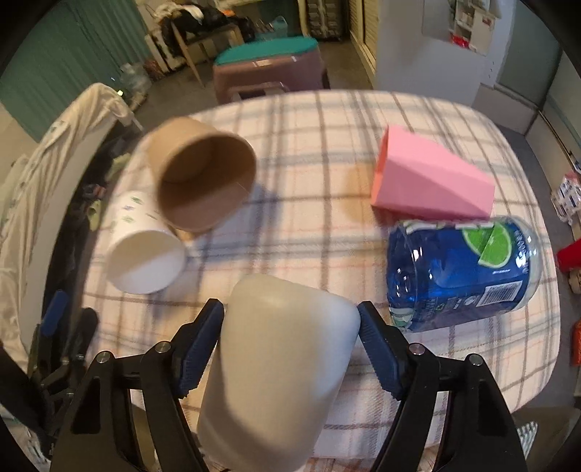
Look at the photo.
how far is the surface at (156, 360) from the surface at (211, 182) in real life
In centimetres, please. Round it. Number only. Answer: 19
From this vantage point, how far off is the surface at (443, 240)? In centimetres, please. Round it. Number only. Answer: 10
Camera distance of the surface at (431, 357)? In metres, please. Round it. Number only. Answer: 0.06
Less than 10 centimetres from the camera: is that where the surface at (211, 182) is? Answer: no
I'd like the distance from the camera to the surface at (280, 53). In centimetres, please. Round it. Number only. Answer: 44
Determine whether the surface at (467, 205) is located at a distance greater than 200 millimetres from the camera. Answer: no
